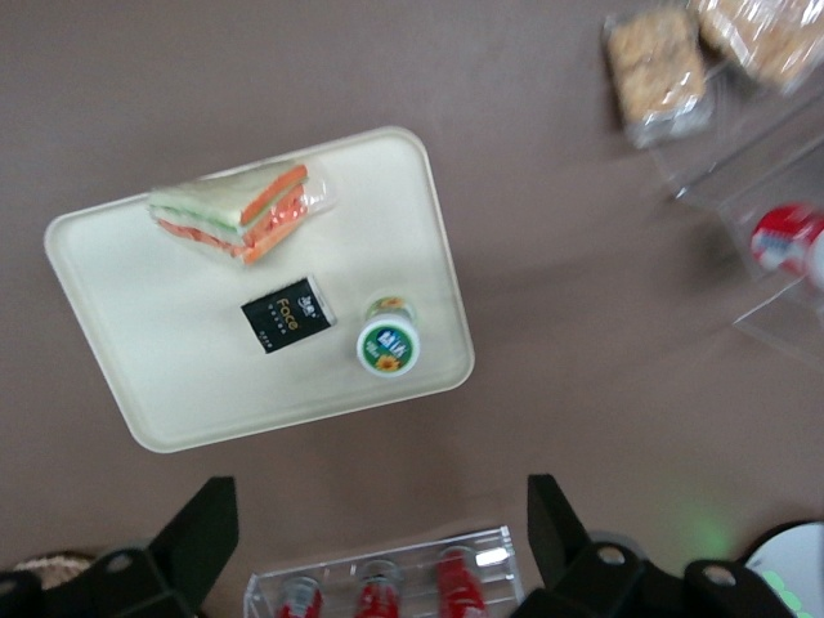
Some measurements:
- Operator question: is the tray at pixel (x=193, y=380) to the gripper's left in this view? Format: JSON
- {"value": true}
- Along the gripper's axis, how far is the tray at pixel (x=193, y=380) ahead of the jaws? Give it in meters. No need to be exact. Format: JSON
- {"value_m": 0.35}
